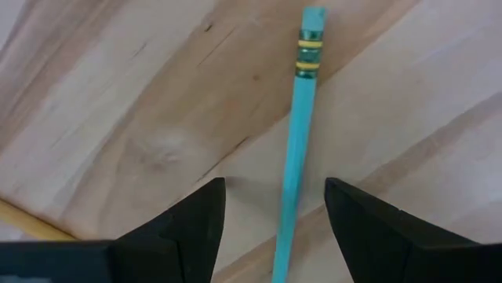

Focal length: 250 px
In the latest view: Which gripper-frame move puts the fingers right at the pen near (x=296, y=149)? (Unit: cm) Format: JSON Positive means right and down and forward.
{"right_cm": 0.9, "down_cm": -1.6, "forward_cm": 0.5}
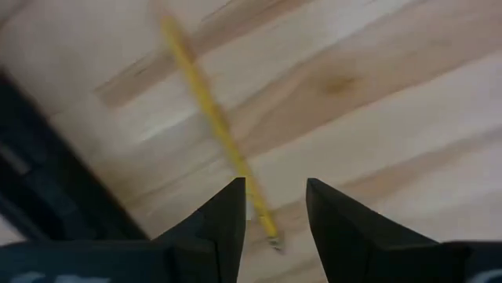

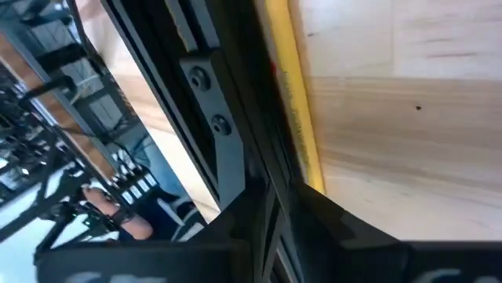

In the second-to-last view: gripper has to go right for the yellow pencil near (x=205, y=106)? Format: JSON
{"value": false}
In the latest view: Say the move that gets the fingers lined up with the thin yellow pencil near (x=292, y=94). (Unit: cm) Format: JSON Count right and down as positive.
{"right_cm": 0.6, "down_cm": -3.8}
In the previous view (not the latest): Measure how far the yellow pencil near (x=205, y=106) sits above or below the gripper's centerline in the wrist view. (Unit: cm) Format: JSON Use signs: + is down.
{"down_cm": -2.1}
